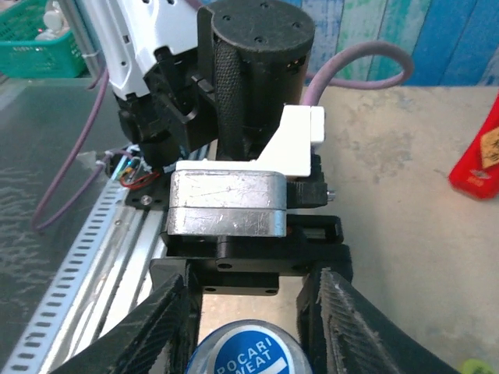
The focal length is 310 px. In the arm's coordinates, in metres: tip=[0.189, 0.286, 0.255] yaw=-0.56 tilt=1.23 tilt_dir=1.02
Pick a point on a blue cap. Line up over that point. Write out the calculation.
Blue cap: pixel (249, 359)
Going straight down, the gripper lands at: (255, 314)
Error right in the image ≈ -0.002 m
Error up in the image ≈ -0.015 m
Image right, in the arm's axes = (cos(yaw), sin(yaw)) = (cos(-0.56), sin(-0.56)) = (0.847, -0.531)
Image up, in the arm's axes = (-sin(yaw), cos(yaw)) = (0.531, 0.847)
Move = error right × image right + error up × image up = -0.002 × (0.847, -0.531) + (-0.015) × (0.531, 0.847) = (-0.010, -0.012) m
Target = tip + move = (0.189, 0.286) + (-0.010, -0.012) = (0.179, 0.274) m
Length of the move = √((-0.010)² + (-0.012)²) = 0.016 m
Lined up before the move (within 0.02 m)? 0.016 < 0.02, so yes
